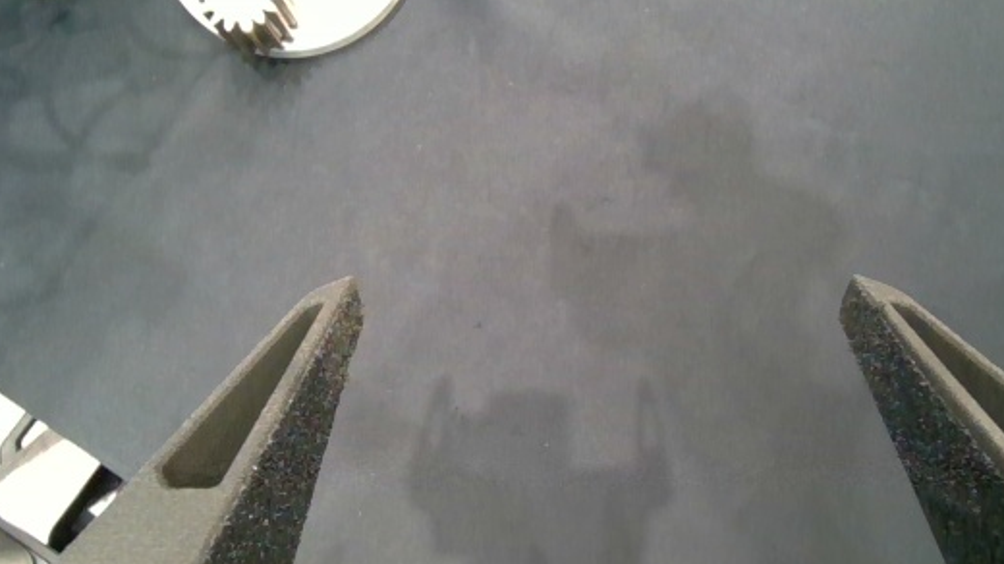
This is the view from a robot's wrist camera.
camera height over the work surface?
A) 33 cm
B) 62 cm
A)

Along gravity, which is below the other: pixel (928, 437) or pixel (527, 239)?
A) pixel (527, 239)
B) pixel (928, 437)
A)

